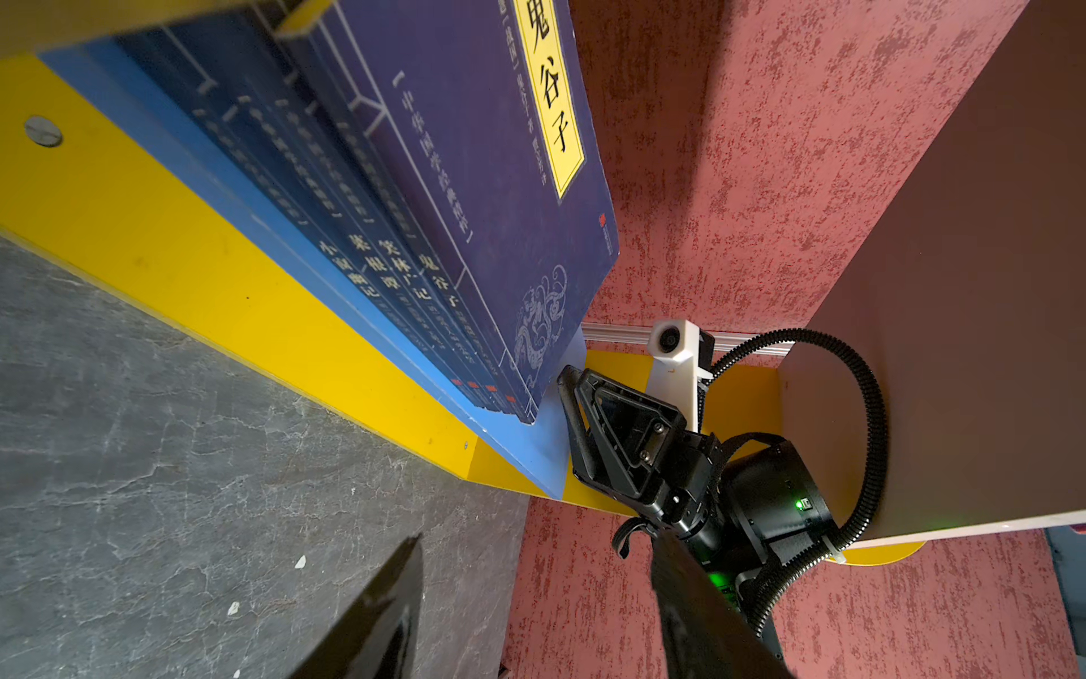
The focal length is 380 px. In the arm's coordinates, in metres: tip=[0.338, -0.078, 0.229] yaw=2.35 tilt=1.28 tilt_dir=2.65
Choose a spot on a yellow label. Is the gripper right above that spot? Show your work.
Yellow label: at (544, 62)
Going straight down, the gripper lands at: (25, 440)
Gap right in the image: about 0.068 m
Gap up in the image: about 0.133 m
Image right, in the arm's axes = (cos(yaw), sin(yaw)) = (cos(2.35), sin(2.35)) = (-0.703, 0.711)
Image up, in the arm's axes = (-sin(yaw), cos(yaw)) = (-0.711, -0.703)
Move = gap right * image right + gap up * image up = 0.068 * (-0.703, 0.711) + 0.133 * (-0.711, -0.703) = (-0.142, -0.045) m
New position = tip + move = (0.338, -0.078) + (-0.142, -0.045) = (0.196, -0.123) m
Length of the move = sqrt((-0.142)^2 + (-0.045)^2) = 0.149 m
Lined up (within 0.02 m)? 0.149 >= 0.02, so no
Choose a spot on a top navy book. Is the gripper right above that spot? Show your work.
Top navy book: at (461, 86)
Going straight down, the gripper lands at: (25, 440)
Gap right in the image: about 0.024 m
Gap up in the image: about 0.111 m
Image right, in the arm's axes = (cos(yaw), sin(yaw)) = (cos(2.35), sin(2.35)) = (-0.703, 0.711)
Image up, in the arm's axes = (-sin(yaw), cos(yaw)) = (-0.711, -0.703)
Move = gap right * image right + gap up * image up = 0.024 * (-0.703, 0.711) + 0.111 * (-0.711, -0.703) = (-0.096, -0.061) m
New position = tip + move = (0.338, -0.078) + (-0.096, -0.061) = (0.242, -0.139) m
Length of the move = sqrt((-0.096)^2 + (-0.061)^2) = 0.114 m
Lined up (within 0.02 m)? 0.114 >= 0.02, so no
